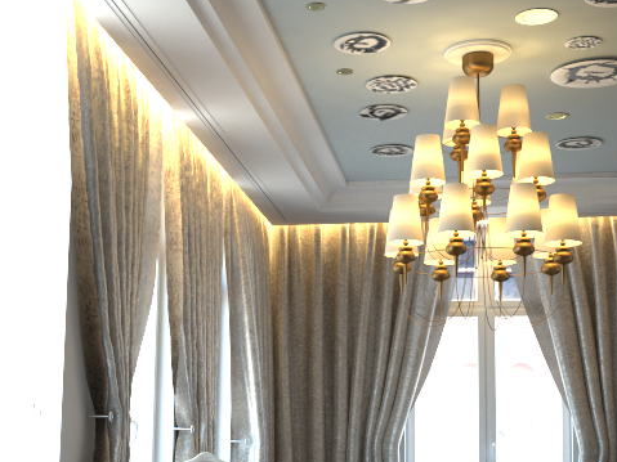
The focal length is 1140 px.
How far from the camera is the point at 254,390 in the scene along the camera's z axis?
12.3m

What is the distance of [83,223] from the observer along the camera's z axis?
7658mm

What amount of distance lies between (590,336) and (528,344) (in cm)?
698

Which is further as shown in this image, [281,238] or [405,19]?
[281,238]

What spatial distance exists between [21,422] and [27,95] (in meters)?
2.28

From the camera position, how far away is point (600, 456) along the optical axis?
1283cm

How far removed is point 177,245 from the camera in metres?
9.89

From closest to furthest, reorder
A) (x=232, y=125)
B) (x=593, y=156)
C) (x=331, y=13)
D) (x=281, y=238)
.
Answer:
1. (x=331, y=13)
2. (x=232, y=125)
3. (x=593, y=156)
4. (x=281, y=238)

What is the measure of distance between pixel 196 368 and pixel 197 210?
1458 millimetres

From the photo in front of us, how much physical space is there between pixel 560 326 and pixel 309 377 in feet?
9.53

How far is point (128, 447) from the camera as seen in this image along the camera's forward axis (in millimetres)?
7980

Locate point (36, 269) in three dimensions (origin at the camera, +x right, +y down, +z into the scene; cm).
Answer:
(-184, 26, 762)

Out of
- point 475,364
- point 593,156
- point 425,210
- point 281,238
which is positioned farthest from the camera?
point 475,364

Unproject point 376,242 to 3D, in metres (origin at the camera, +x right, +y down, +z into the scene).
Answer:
(0.81, 0.15, 14.01)

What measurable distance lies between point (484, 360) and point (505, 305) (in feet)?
2.31

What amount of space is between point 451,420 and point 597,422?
7223 millimetres

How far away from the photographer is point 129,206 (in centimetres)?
844

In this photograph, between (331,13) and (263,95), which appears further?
(263,95)

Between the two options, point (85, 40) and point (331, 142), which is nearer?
point (85, 40)

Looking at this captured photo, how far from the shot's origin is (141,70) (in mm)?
8629

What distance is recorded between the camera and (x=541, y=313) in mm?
13549

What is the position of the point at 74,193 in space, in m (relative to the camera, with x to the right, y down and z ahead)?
(-1.59, -0.26, 7.69)

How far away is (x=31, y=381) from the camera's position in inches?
294
